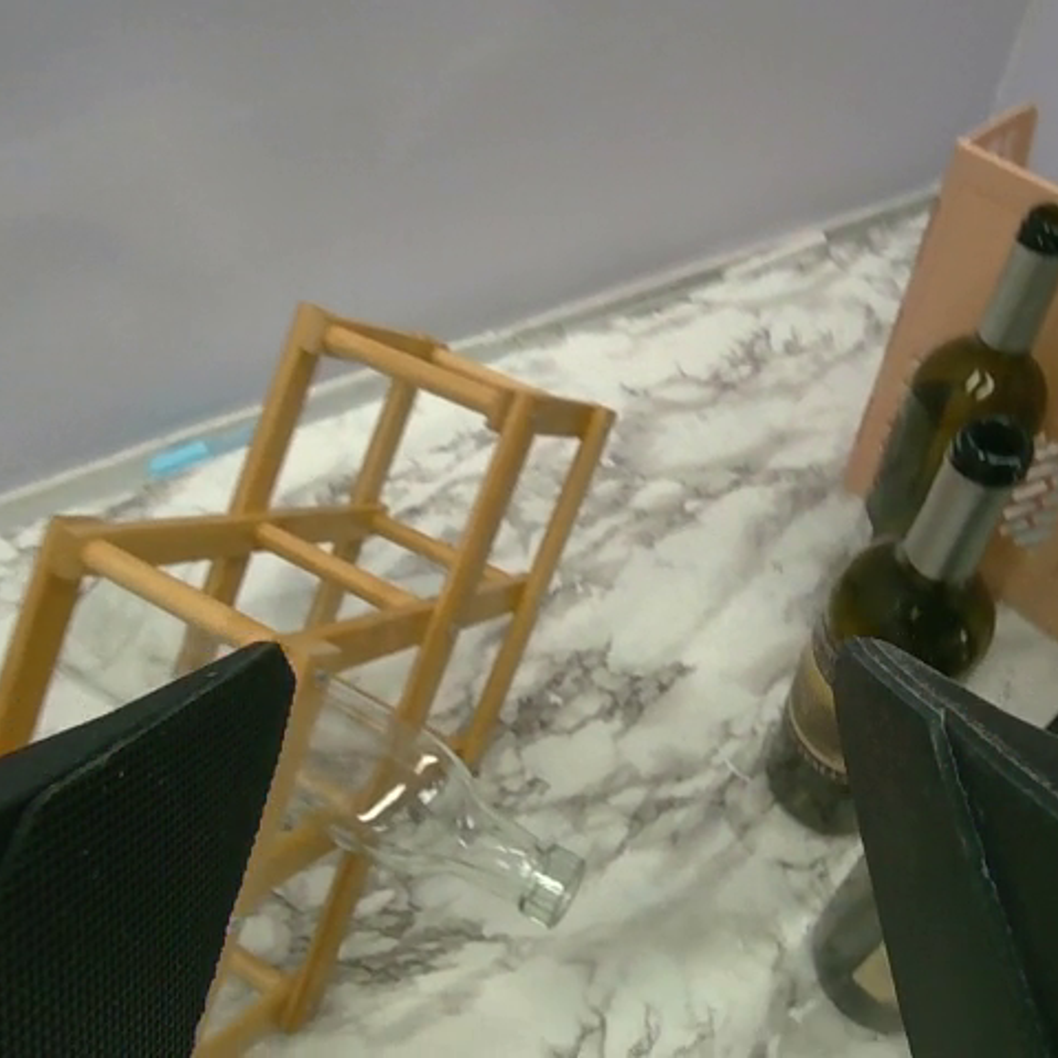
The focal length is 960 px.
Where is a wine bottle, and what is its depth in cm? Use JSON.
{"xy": [977, 380], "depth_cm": 49.1}
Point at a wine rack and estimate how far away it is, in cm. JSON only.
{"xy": [120, 552], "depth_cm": 37.1}
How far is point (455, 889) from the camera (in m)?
0.524
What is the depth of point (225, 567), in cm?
47.0
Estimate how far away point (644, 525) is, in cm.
69.0
